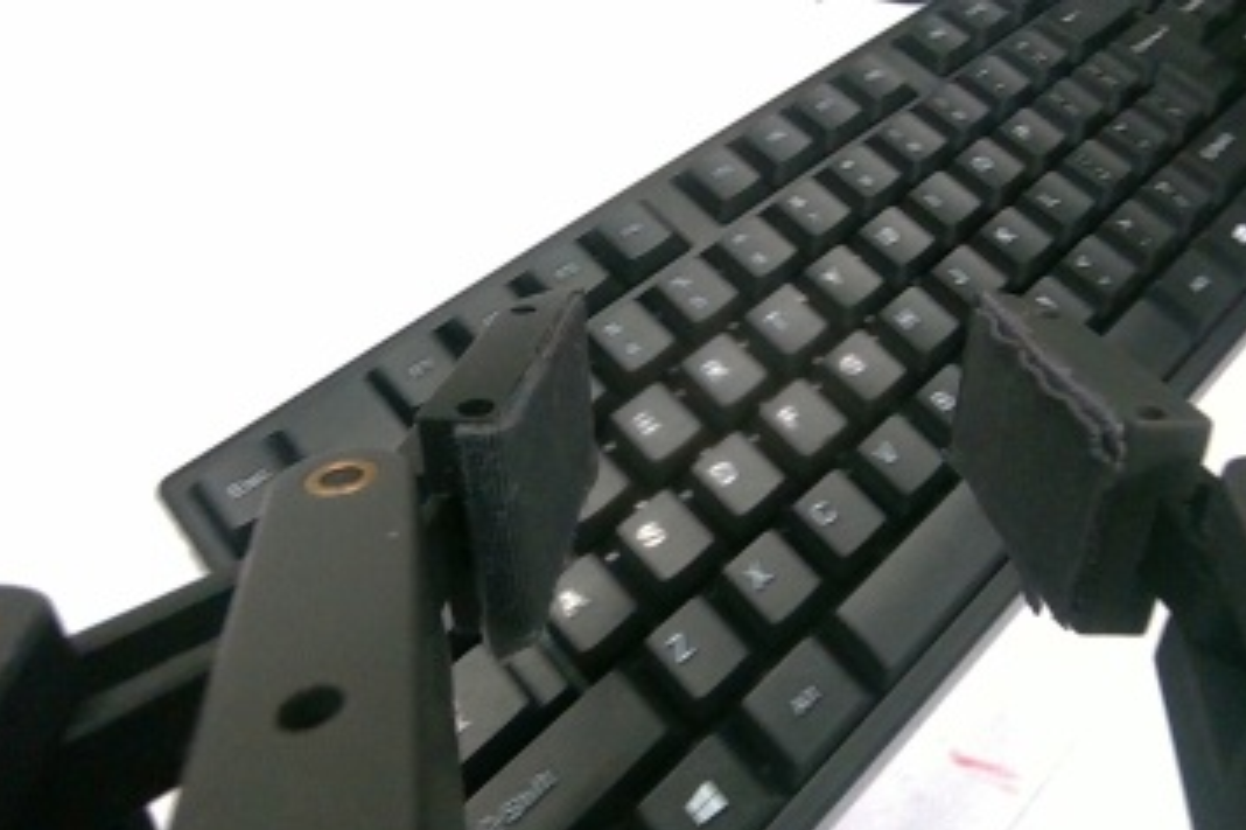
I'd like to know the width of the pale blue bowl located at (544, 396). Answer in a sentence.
I can't see the pale blue bowl here.
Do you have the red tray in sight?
no
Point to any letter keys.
(778, 422)
